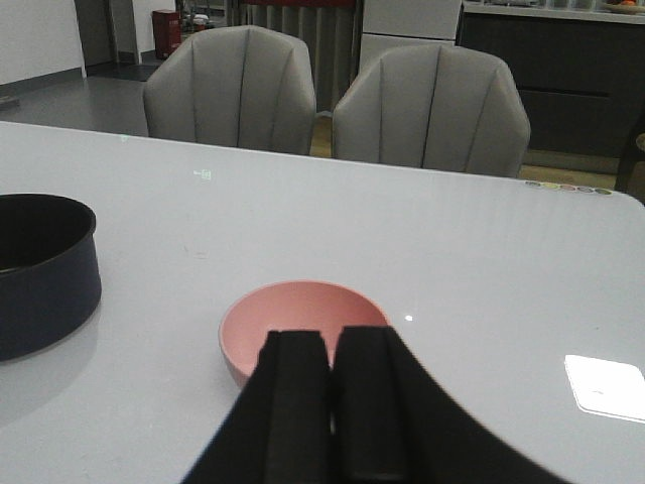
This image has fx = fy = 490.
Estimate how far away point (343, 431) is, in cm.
8.5
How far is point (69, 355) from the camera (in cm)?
43.4
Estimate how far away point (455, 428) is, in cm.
7.7
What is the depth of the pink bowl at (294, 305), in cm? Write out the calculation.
True span ~ 13.3 cm
Edges: (221, 344), (374, 303)
Apparent span = sqrt((374 - 221)**2 + (344 - 303)**2) = 158 px
Distance from the camera = focal length * true span / apparent span = 490 * 13.3 / 158 = 41.2 cm
